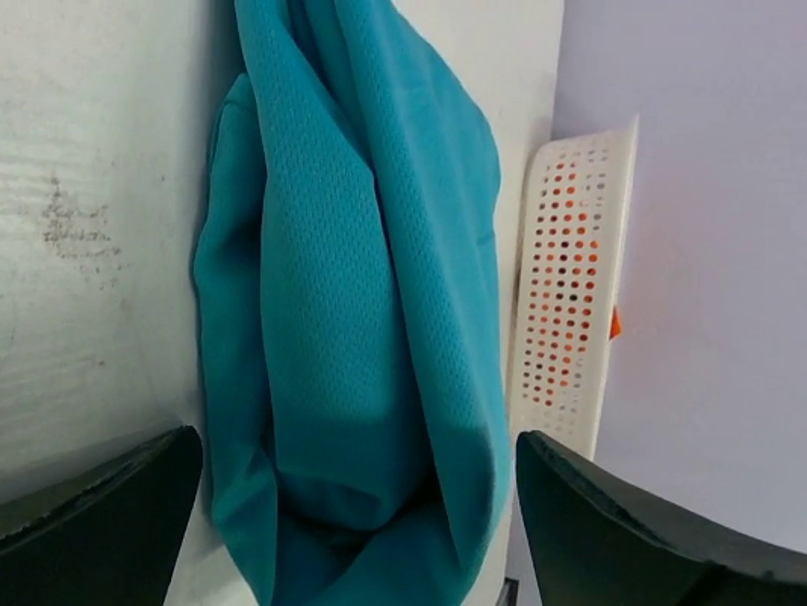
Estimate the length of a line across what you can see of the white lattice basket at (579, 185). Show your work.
Physical size ≈ 8.5 cm
Opposite edges: (520, 276), (616, 289)
Size in the image = sqrt((616 - 520)^2 + (289 - 276)^2) = 97 px
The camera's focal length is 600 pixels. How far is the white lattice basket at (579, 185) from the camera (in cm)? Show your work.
Depth = focal length * physical size / size in the image = 600 * 8.5 / 97 = 52.6 cm
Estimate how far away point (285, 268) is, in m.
0.132
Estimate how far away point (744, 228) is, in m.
0.654
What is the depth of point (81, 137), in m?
0.111
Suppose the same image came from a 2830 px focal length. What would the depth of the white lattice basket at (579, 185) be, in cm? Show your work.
Depth = focal length * physical size / size in the image = 2830 * 8.5 / 97 = 248.0 cm
